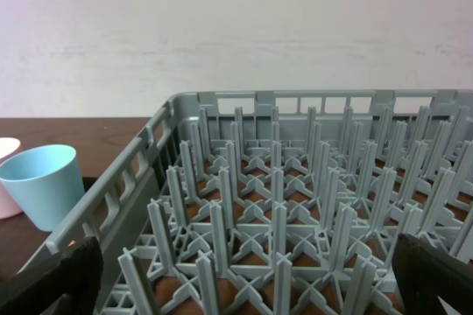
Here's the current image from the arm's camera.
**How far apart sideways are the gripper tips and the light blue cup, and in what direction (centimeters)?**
left 25.2

